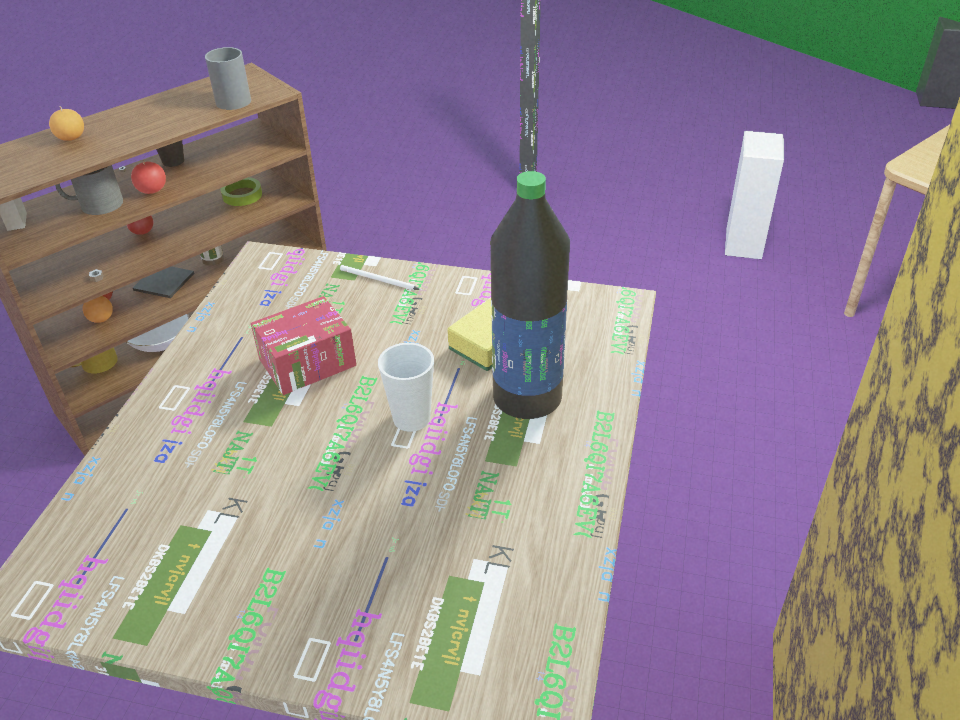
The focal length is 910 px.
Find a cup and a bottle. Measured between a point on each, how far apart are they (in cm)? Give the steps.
Cup: at (408, 391), depth ≈ 105.2 cm
Bottle: at (529, 303), depth ≈ 99.9 cm
Gap in the image plane ≈ 16.9 cm
Depth gap = 105.2 - 99.9 = 5.3 cm
Straight-line distance = √(gap in the image plane² + depth gap²) = √(16.9² + 5.3²) = 17.7 cm
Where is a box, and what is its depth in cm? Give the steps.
Pixel: (304, 344)
Edge pixels: (261, 361), (349, 328)
Span in the image = √((349 - 261)² + (361 - 328)²) = 94 px
True span ≈ 12.3 cm
Depth = focal length · true span / span in the image = 910 · 12.3 / 94 = 119.1 cm
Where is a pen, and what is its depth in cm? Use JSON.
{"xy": [379, 278], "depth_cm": 133.5}
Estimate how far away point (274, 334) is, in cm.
115.2
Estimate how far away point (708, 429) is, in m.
2.21
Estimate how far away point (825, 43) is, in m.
3.76
